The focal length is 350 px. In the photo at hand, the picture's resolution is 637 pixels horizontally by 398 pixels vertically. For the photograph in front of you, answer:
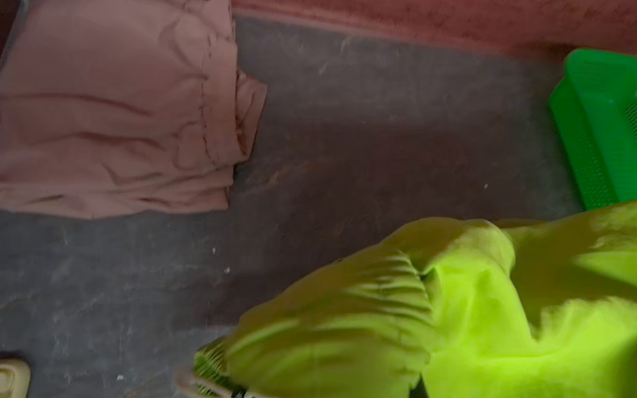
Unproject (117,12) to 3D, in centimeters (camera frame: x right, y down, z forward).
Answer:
(-25.0, -22.5, 49.1)

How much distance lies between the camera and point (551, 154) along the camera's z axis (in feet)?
1.995

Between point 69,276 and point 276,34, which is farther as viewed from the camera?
point 276,34

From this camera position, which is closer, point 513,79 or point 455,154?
point 455,154

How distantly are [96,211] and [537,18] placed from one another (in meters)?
0.788

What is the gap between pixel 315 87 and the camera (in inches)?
22.68

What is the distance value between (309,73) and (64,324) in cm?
42.8

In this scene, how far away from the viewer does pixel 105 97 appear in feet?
1.617

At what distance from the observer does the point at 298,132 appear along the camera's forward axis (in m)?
0.544

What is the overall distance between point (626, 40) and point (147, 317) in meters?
1.023

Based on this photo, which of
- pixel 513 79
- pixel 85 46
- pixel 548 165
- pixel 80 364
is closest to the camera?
pixel 80 364

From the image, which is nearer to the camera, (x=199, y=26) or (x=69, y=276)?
(x=69, y=276)

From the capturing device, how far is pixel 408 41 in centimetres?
64.4

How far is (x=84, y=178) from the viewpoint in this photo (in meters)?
0.429

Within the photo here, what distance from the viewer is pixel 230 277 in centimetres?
46.4

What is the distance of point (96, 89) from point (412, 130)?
44.3 cm

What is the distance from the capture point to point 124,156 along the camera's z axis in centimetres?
44.5

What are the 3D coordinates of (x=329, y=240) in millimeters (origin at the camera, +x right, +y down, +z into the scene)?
(20, 52, 495)

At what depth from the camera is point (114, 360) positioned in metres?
0.424

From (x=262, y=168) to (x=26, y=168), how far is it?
238 mm

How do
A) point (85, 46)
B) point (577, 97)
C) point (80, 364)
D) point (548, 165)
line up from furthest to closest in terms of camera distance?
point (548, 165), point (577, 97), point (85, 46), point (80, 364)

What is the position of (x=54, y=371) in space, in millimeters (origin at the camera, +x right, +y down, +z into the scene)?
(-254, 158, 416)

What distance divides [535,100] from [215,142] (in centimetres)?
61.3
